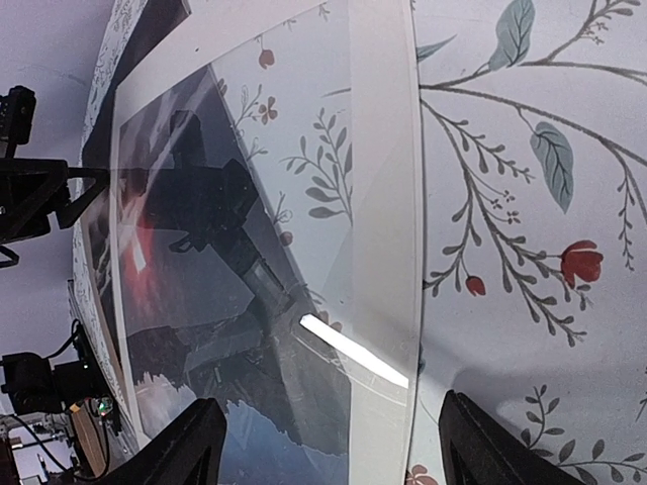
**Question:** The spot at (372,417) closer than 8 inches to the lens?
a. Yes
b. No
**Answer:** a

**Question:** Tell me how far into the scene the spot at (235,229) sits, measured from the camera.
a. 48.2 inches
b. 24.2 inches
c. 6.1 inches
d. 12.2 inches
**Answer:** c

**Question:** Tell me if the spot at (518,363) is beyond 7 inches from the camera.
a. Yes
b. No
**Answer:** b

**Question:** Can you see whether the spot at (268,166) or the spot at (398,338) is farther from the camera?
a. the spot at (268,166)
b. the spot at (398,338)
**Answer:** a

